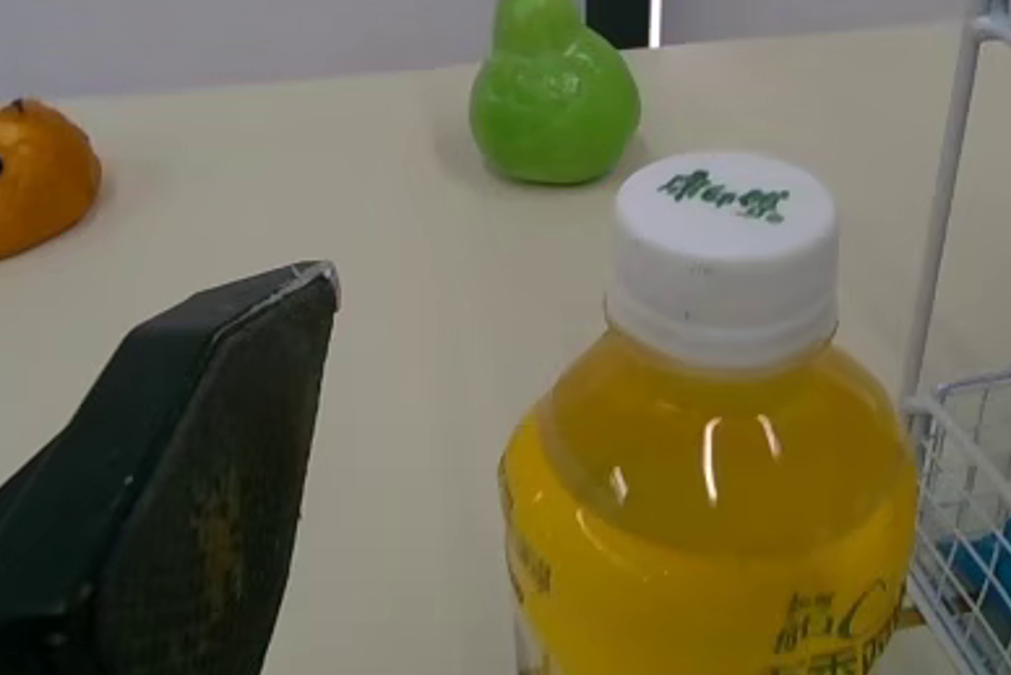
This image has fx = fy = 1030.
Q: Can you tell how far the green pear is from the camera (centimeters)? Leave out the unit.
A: 42.7
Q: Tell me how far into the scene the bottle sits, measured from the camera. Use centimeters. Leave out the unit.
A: 12.9
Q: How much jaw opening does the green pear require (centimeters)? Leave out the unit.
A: 7.1
